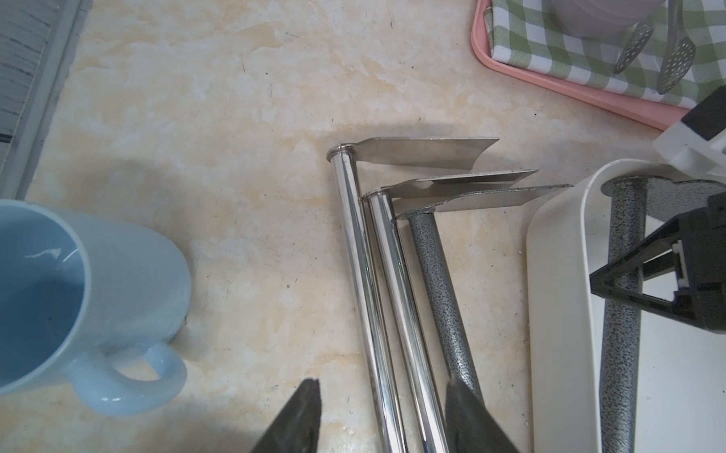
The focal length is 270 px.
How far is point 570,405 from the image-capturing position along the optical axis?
18.0 centimetres

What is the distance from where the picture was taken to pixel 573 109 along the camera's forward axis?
0.289 m

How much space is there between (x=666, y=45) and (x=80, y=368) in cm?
59.0

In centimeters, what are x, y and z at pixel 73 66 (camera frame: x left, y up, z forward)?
(24.6, 12.8, 24.0)

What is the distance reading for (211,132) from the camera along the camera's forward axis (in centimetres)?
24.4

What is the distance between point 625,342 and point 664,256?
63mm

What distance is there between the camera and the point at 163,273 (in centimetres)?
18.9

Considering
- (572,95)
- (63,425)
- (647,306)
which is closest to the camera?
(647,306)

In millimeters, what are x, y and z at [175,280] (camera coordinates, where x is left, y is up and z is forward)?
(134, -37, 198)

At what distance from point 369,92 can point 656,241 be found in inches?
9.72

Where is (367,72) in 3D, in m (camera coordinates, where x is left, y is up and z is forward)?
(-0.006, 0.144, 0.272)

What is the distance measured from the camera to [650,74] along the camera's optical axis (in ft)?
0.965

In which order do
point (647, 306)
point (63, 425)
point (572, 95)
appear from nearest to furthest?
point (647, 306)
point (63, 425)
point (572, 95)

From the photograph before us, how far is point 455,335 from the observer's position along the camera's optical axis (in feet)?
0.635

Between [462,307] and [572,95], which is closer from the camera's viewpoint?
[462,307]

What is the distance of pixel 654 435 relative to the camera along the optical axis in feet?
0.739

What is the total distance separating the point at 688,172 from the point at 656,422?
21.5 centimetres

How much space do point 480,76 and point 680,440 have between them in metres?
0.370

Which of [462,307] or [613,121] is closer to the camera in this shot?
[462,307]

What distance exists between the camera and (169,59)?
251 millimetres

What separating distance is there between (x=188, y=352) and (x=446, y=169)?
0.265 m

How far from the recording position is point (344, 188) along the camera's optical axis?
22.2 centimetres
